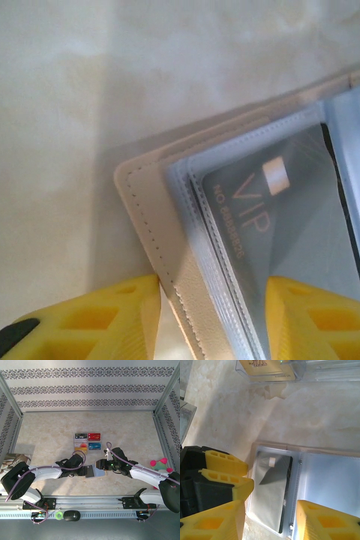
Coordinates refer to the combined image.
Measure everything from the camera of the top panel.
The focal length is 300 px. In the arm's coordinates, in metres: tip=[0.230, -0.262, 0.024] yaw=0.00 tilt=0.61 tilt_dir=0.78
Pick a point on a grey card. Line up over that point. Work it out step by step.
Grey card: at (275, 225)
Going straight down, the gripper lands at: (205, 284)
Gap right in the image ≈ 0.025 m
Gap up in the image ≈ 0.018 m
Image right, in the arm's axes = (cos(yaw), sin(yaw)) = (cos(0.00), sin(0.00)) = (1.000, 0.000)
Image up, in the arm's axes = (-sin(yaw), cos(yaw)) = (0.000, 1.000)
Move = gap right × image right + gap up × image up = 0.025 × (1.000, 0.000) + 0.018 × (0.000, 1.000) = (0.025, 0.018) m
Target = tip + move = (0.230, -0.262) + (0.025, 0.018) = (0.255, -0.244) m
Length of the move = √(0.025² + 0.018²) = 0.031 m
Already lined up (within 0.02 m)? 0.031 ≥ 0.02, so no
